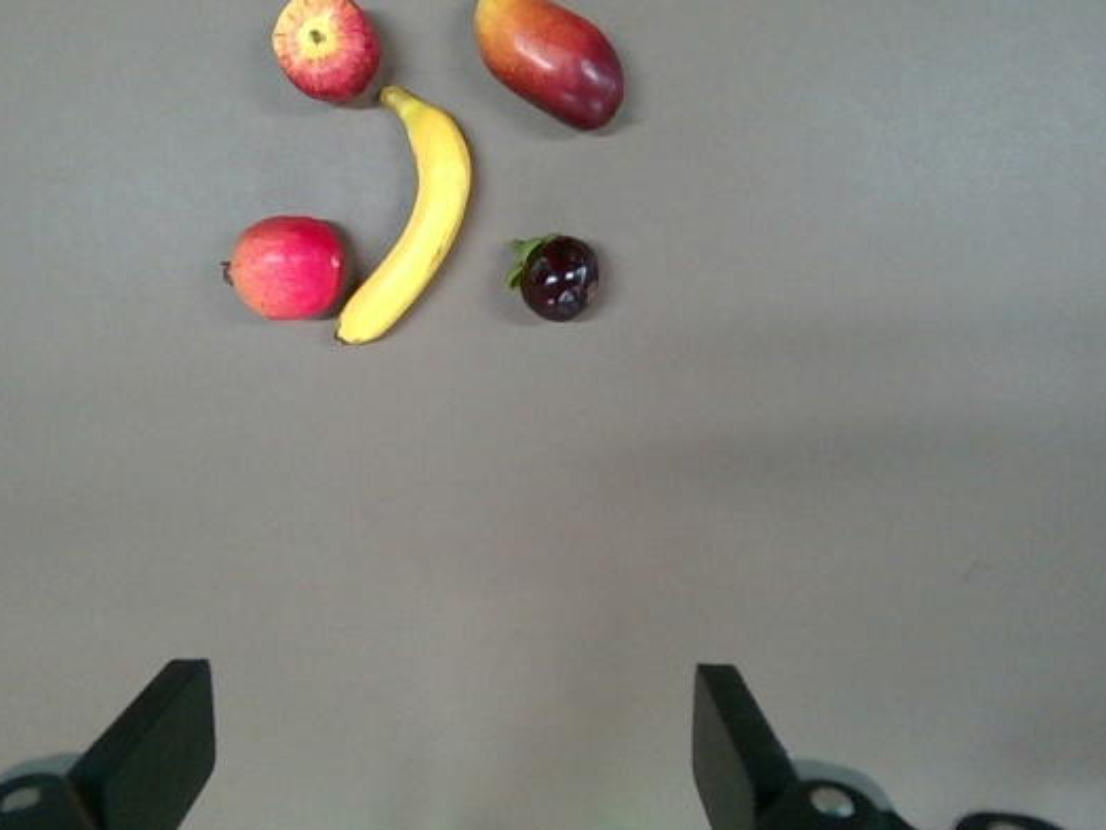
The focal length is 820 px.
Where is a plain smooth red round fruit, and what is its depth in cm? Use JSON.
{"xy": [283, 270], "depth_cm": 57.1}
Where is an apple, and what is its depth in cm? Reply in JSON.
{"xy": [325, 45], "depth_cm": 54.3}
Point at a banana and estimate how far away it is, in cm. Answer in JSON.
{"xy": [401, 277], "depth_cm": 59.4}
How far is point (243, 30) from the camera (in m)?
0.603
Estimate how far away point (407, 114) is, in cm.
58.9
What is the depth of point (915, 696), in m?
0.673
